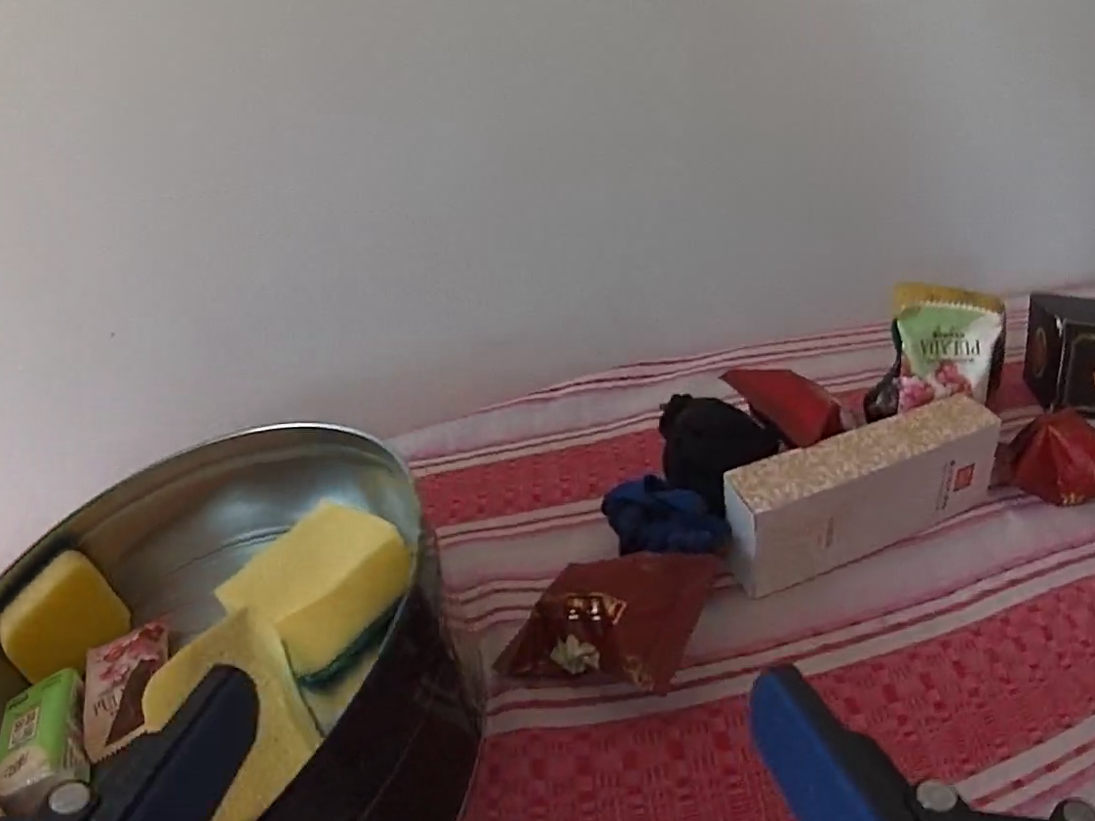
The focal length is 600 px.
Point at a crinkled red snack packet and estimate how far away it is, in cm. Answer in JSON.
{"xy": [618, 618], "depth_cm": 16.5}
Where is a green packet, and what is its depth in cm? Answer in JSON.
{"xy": [39, 755], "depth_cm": 17.0}
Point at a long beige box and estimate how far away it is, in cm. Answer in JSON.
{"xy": [813, 508], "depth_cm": 17.7}
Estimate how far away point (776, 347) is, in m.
0.347
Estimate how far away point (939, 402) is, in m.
0.189
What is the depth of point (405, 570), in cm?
22.4
